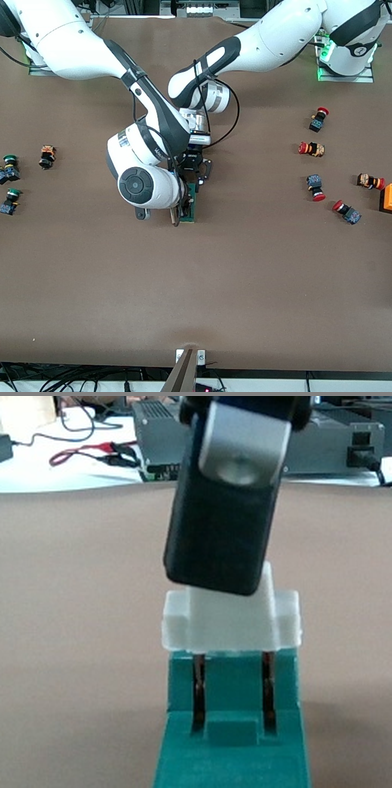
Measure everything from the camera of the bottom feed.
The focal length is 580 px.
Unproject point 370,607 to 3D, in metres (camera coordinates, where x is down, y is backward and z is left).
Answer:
(0.008, -0.315, -0.098)

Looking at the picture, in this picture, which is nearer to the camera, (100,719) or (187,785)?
(187,785)

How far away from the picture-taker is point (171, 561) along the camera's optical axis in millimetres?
157

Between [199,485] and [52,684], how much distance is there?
145 millimetres

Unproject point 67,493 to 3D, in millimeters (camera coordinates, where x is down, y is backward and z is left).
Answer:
(-95, -603, 124)

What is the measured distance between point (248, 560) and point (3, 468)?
65.7cm

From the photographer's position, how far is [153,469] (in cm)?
65.6

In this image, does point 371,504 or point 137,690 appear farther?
point 371,504

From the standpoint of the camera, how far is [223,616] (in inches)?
6.98

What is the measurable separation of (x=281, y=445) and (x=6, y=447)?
73.7cm

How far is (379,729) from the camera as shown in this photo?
8.29 inches

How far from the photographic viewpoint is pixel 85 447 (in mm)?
818

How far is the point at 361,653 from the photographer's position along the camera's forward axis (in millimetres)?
267

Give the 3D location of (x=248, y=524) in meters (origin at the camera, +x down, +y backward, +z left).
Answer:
(-0.017, -0.151, -0.014)

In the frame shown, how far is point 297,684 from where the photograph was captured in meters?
0.174

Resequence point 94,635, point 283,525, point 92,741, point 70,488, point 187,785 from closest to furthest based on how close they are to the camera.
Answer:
1. point 187,785
2. point 92,741
3. point 94,635
4. point 283,525
5. point 70,488

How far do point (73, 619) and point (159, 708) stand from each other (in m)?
0.107

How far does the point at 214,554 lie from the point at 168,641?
4.0cm

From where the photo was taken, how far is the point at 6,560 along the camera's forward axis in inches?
16.75

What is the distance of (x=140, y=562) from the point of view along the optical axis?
40.4 cm

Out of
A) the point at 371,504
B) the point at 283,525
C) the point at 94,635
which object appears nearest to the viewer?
the point at 94,635

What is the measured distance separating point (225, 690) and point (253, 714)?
1.2 centimetres

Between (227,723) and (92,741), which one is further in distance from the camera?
(92,741)
